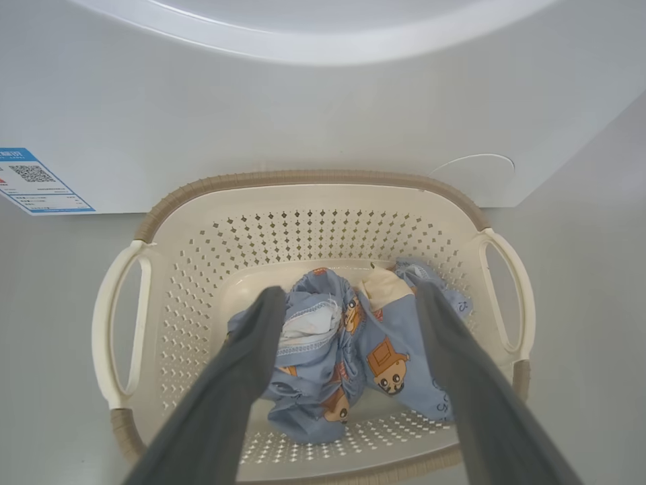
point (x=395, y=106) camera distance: 251 millimeters
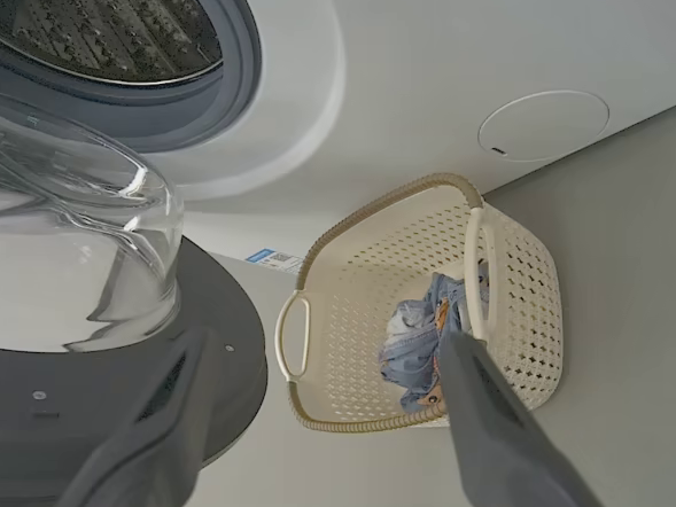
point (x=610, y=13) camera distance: 391 millimeters
